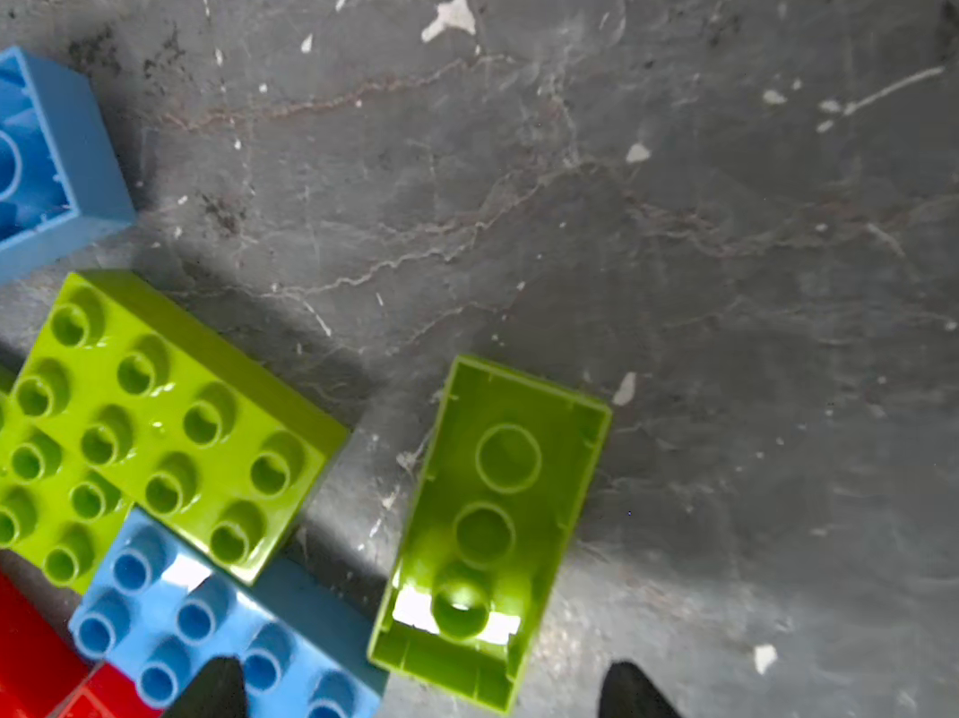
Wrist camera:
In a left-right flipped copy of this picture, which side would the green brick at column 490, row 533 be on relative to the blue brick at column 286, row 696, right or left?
left
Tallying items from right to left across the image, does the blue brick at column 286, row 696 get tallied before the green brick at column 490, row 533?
no
